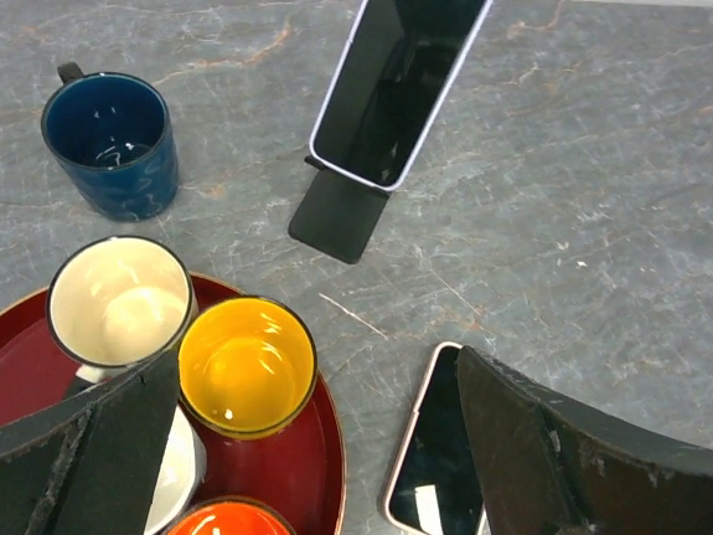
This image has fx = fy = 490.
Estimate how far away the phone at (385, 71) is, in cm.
33.2
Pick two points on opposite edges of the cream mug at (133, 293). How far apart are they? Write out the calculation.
True size ≈ 8.8 cm
Opposite edges: (52, 334), (184, 268)
Size in the image = sqrt((184 - 52)^2 + (334 - 268)^2) = 148 px
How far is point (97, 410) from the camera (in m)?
0.097
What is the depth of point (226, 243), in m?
0.422
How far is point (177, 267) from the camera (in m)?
0.317
